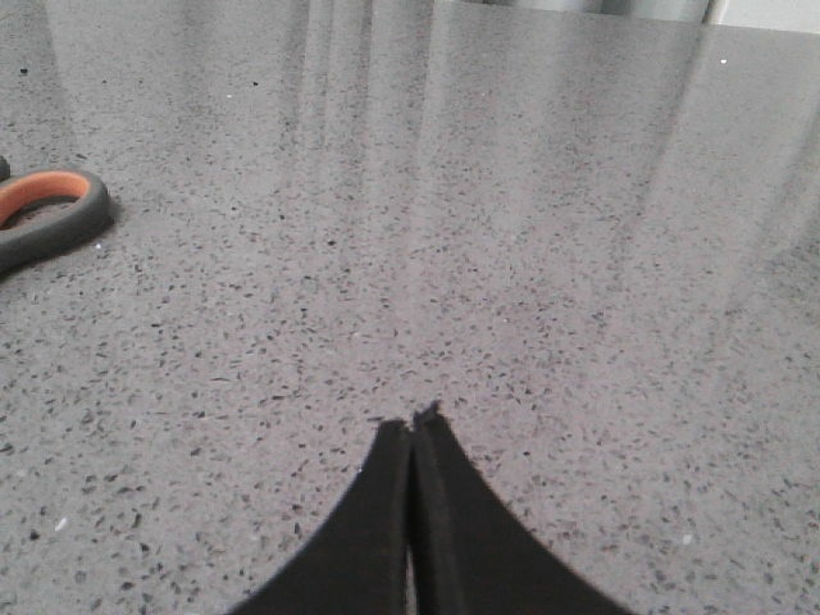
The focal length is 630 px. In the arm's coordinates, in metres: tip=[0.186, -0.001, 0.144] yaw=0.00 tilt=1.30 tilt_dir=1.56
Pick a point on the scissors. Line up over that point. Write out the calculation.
Scissors: pixel (50, 215)
Going straight down, the gripper lands at: (409, 576)
Offset right in the picture ≈ -0.125 m
Offset up in the picture ≈ 0.120 m
Picture right, in the arm's axes = (cos(yaw), sin(yaw)) = (cos(0.00), sin(0.00)) = (1.000, 0.000)
Picture up, in the arm's axes = (-sin(yaw), cos(yaw)) = (0.000, 1.000)
Move = offset right × picture right + offset up × picture up = -0.125 × (1.000, 0.000) + 0.120 × (0.000, 1.000) = (-0.125, 0.120) m
Goal = tip + move = (0.186, -0.001) + (-0.125, 0.120) = (0.061, 0.119) m
Distance to move = √((-0.125)² + 0.120²) = 0.173 m
Already lined up (within 0.02 m)? 0.173 ≥ 0.02, so no
